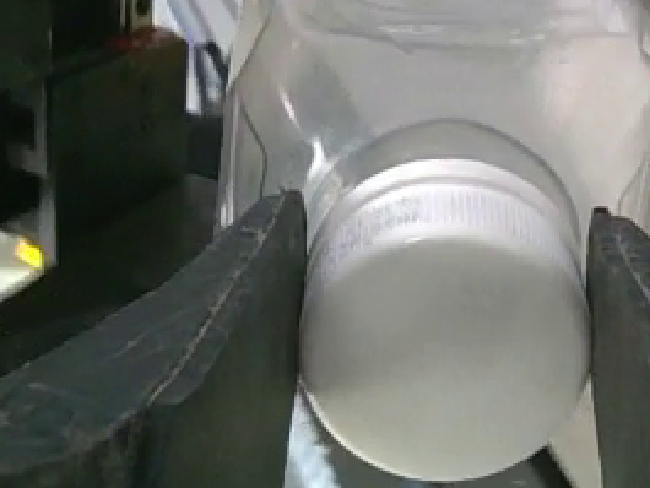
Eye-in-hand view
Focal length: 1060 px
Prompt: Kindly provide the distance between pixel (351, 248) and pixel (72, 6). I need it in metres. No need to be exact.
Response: 0.13 metres.

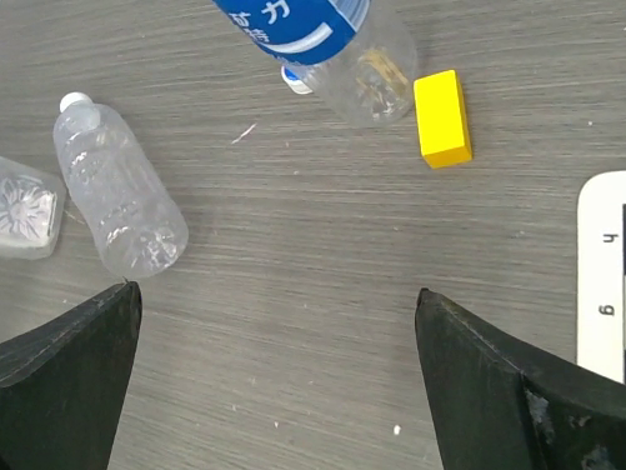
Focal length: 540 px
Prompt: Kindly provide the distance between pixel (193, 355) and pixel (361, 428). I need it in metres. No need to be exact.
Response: 0.14 metres.

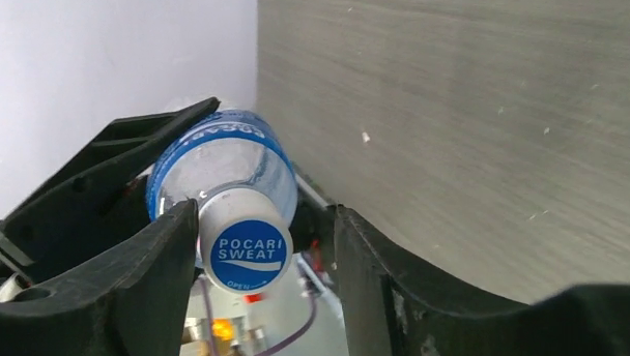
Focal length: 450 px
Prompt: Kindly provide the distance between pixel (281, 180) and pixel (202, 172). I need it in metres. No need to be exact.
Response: 0.03 metres.

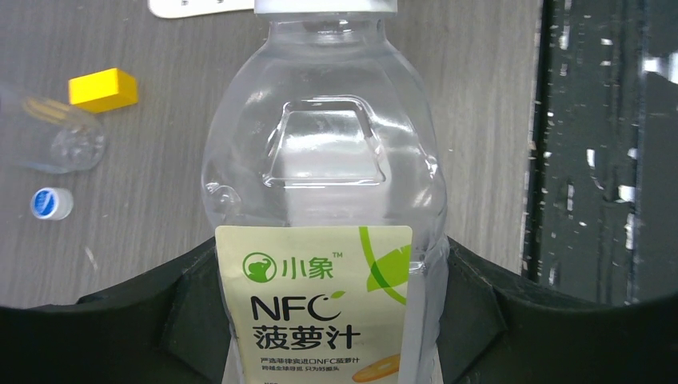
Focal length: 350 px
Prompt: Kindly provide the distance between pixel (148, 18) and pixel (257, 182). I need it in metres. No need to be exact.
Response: 0.34 metres.

